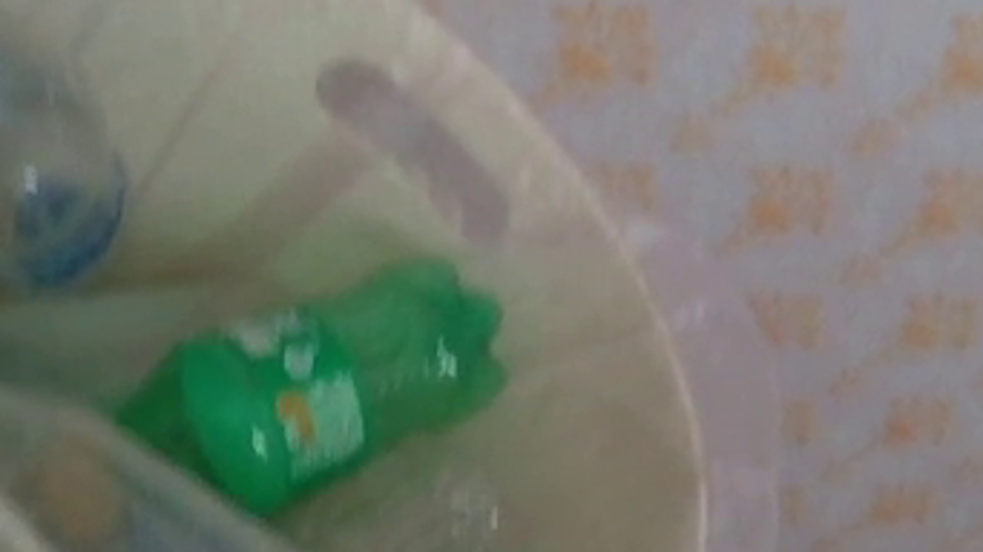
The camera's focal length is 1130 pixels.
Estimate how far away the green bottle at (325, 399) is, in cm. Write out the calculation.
Real span ≈ 5.4 cm
Opposite edges: (283, 312), (358, 465)
Apparent span = √((358 − 283)² + (465 − 312)²) = 170 px
Distance = focal length × real span ÷ apparent span = 1130 × 5.4 ÷ 170 = 35.9 cm
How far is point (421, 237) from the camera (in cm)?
43.5
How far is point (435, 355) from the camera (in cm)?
38.6
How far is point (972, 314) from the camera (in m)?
0.673
